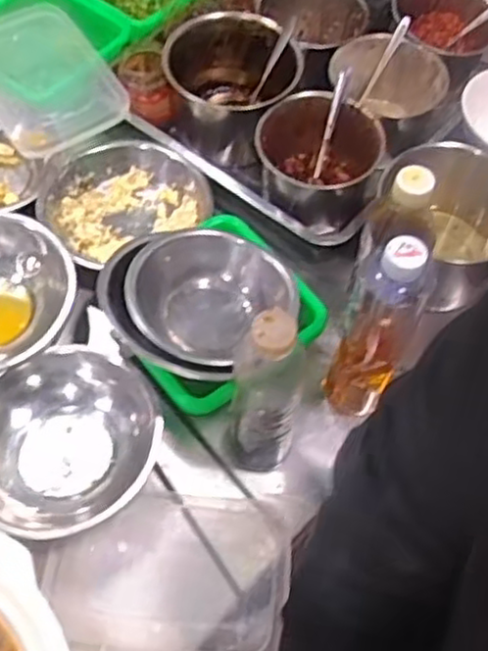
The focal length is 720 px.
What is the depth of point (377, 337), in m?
0.607
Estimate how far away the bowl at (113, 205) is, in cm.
81.9
